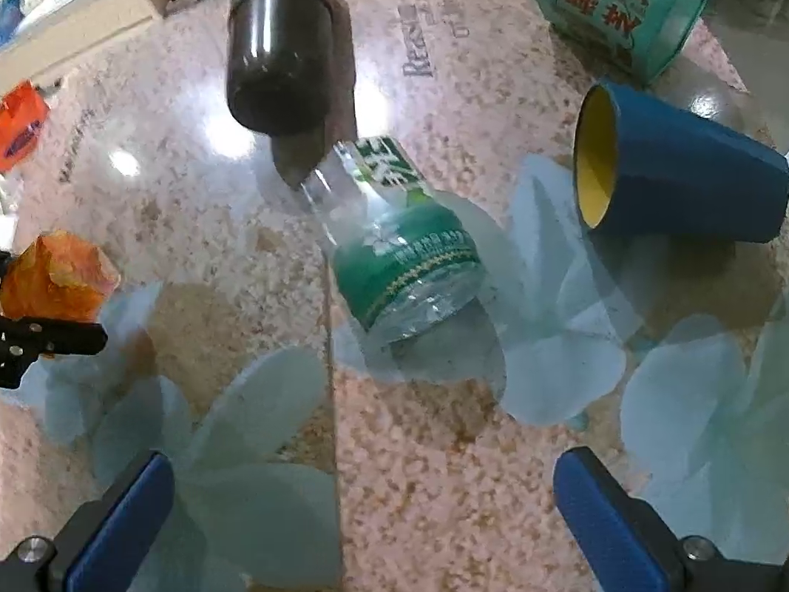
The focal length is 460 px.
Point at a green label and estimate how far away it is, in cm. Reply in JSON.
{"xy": [418, 241], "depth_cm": 17.4}
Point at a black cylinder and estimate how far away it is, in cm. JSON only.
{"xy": [282, 21], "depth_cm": 22.8}
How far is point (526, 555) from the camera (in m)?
0.192
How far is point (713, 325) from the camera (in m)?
0.195
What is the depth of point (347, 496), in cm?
21.8
